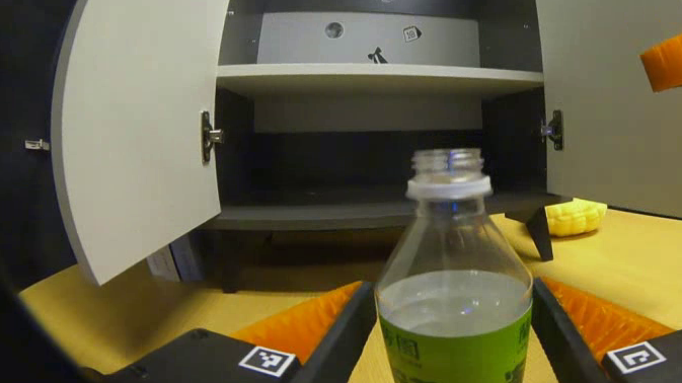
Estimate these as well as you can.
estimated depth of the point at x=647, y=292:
26.4 cm
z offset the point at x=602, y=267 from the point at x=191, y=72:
5.8 cm
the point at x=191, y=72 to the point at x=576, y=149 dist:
47.8 cm
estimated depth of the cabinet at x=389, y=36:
61.1 cm
